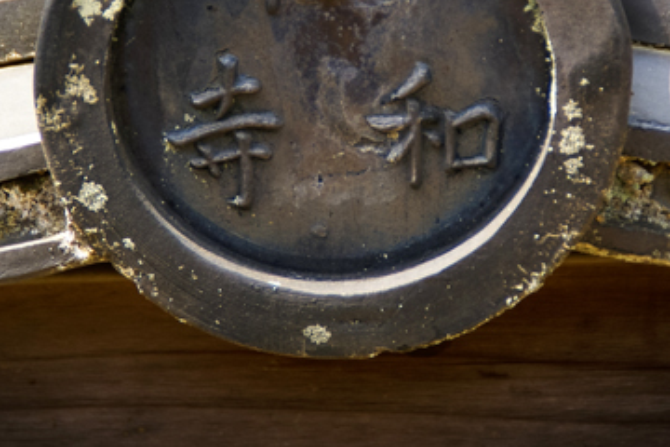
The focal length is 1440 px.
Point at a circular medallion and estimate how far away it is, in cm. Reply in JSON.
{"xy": [332, 81], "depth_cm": 39.4}
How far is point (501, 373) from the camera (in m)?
0.493
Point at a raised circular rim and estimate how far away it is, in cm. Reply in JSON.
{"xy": [326, 297], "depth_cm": 40.8}
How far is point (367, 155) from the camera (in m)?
0.401
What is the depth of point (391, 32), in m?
0.389
